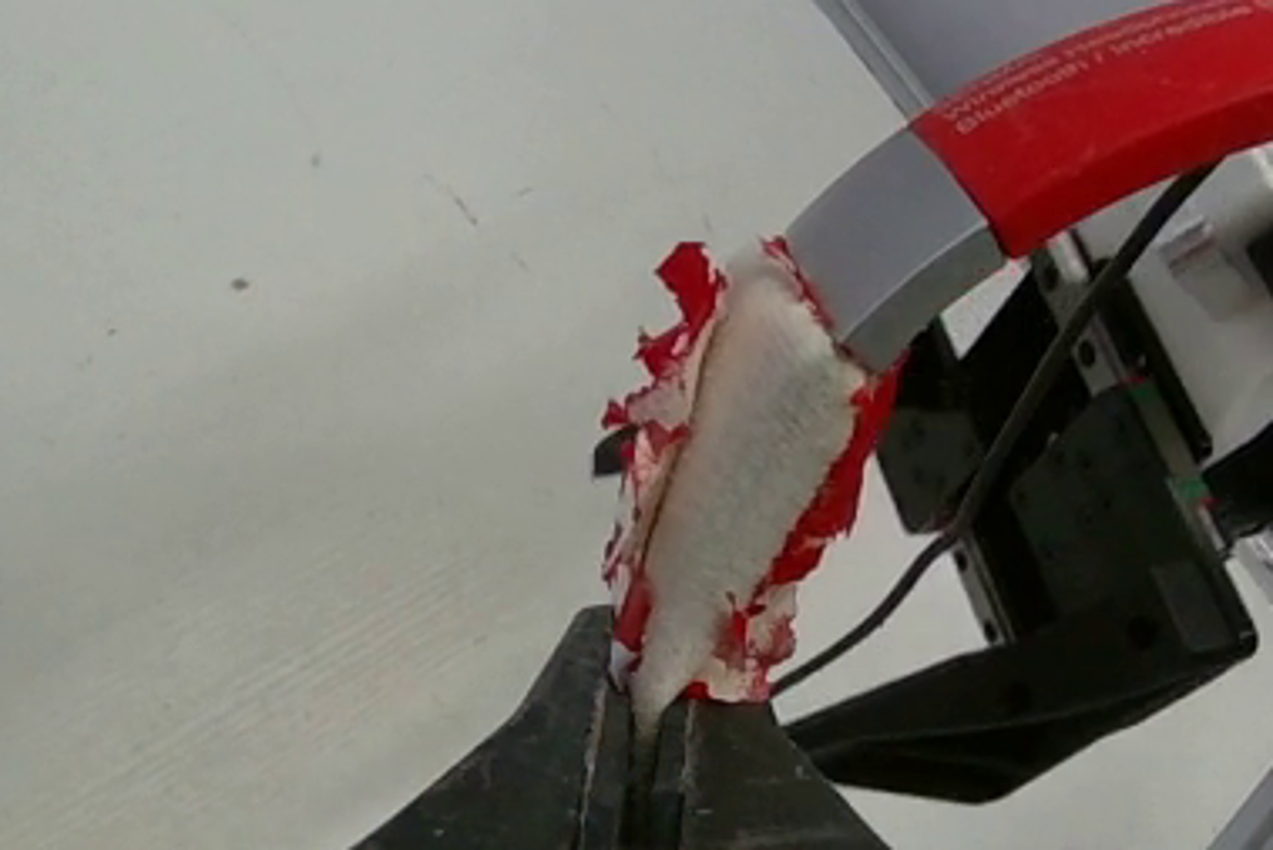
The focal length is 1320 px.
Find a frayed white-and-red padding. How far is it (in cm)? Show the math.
Pixel: (754, 418)
Edge pixels: (625, 455), (845, 528)
Apparent size = √((845 − 625)² + (528 − 455)²) = 232 px
Real size ≈ 2.0 cm
Distance = focal length × real size / apparent size = 1320 × 2.0 / 232 = 11.4 cm
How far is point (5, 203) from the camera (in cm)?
52.8
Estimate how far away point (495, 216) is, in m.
0.62
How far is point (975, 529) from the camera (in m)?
0.33
